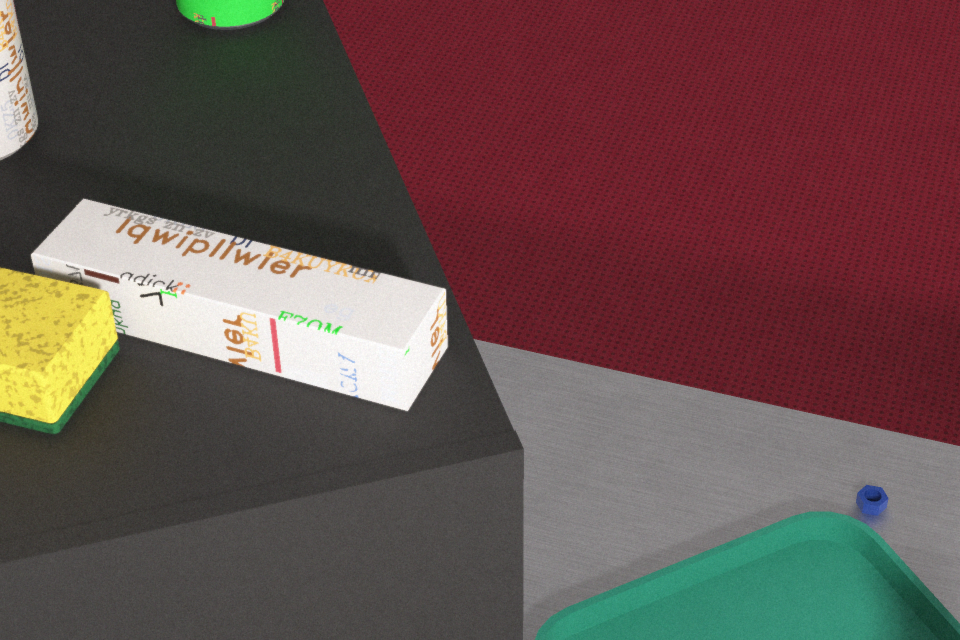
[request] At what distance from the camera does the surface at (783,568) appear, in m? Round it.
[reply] 1.3
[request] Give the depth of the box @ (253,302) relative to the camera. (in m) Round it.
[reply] 0.8
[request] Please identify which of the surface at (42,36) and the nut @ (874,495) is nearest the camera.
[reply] surface at (42,36)
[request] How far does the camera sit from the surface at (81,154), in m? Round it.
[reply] 1.0
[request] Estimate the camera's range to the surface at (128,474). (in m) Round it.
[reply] 0.8
